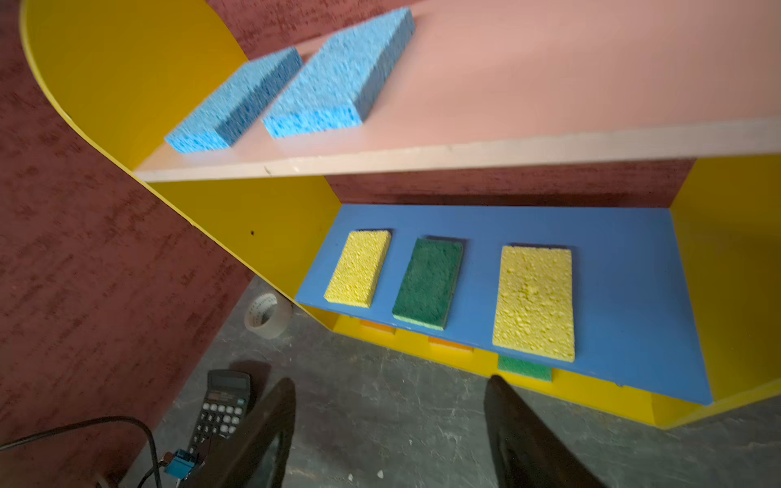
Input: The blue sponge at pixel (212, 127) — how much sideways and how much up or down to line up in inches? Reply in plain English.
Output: Correction is 4.9 inches left and 2.5 inches up.
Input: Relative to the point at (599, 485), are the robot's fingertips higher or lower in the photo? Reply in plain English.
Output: In the photo, the robot's fingertips appear higher than the point at (599, 485).
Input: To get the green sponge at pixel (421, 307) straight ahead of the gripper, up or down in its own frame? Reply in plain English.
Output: In the gripper frame, the vertical direction toward the green sponge at pixel (421, 307) is down.
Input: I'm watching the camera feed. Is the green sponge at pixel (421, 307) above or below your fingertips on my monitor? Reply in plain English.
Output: In the camera image, the green sponge at pixel (421, 307) is above the fingertips.
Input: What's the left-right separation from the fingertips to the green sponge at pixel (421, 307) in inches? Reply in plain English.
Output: 1.9 inches right to line up with the green sponge at pixel (421, 307).
